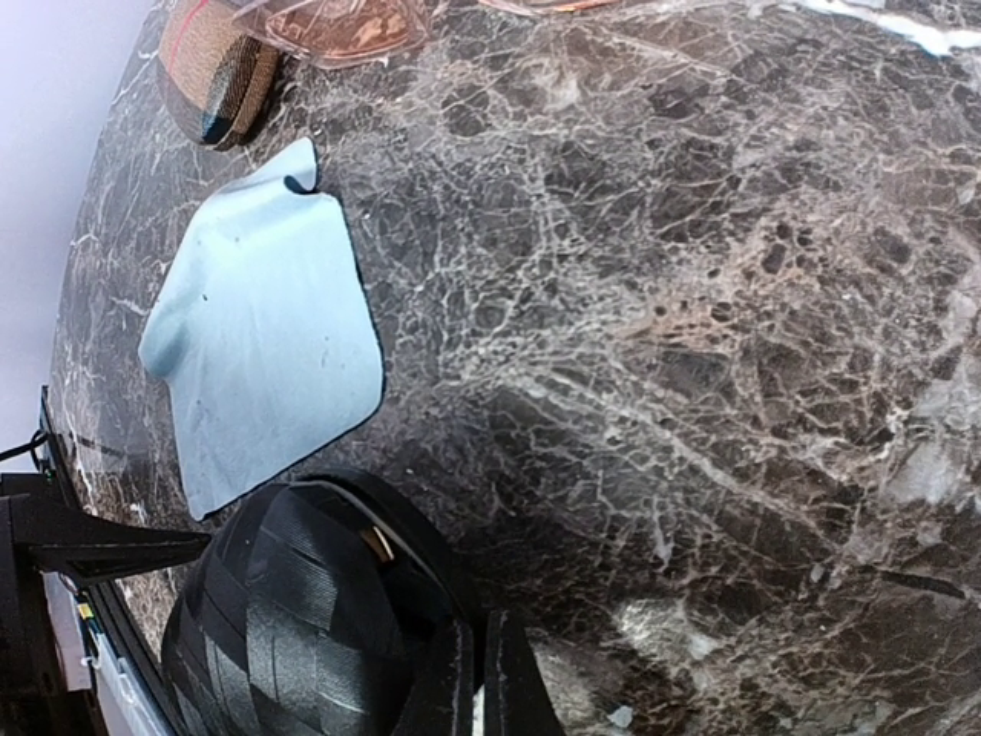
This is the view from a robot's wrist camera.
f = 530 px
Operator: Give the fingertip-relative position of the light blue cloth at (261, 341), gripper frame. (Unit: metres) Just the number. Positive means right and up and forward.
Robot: (-0.076, +0.021, +0.098)
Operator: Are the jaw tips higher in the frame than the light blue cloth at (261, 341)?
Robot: no
